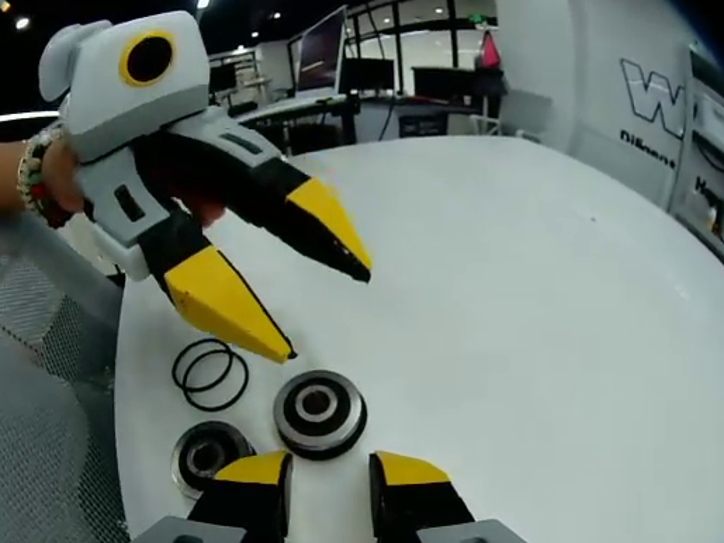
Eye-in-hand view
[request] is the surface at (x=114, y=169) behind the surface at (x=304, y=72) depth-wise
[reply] No.
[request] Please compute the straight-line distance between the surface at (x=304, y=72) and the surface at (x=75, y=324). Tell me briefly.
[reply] Roughly 839 mm.
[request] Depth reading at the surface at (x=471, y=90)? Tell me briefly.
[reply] Looks like 1973 mm.
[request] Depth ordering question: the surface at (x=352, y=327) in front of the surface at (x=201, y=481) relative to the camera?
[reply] No.
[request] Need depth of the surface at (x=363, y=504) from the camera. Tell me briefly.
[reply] The camera is 102 mm from the surface at (x=363, y=504).
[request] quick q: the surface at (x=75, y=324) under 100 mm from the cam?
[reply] No.
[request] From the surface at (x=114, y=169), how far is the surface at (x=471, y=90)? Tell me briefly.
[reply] Straight line: 2572 mm.
